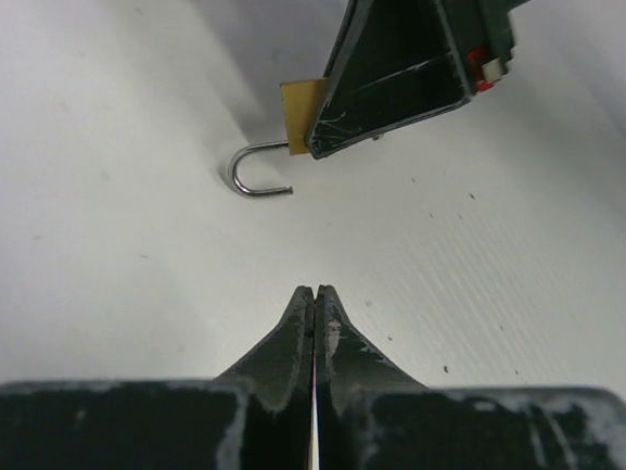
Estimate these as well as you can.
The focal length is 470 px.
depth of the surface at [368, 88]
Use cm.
22.3 centimetres
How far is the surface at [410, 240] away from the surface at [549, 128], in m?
0.148 metres
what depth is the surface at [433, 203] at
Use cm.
29.2 centimetres
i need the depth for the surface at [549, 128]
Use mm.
334 millimetres
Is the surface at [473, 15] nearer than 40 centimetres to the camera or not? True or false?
true
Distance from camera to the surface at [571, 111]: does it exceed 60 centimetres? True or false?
false
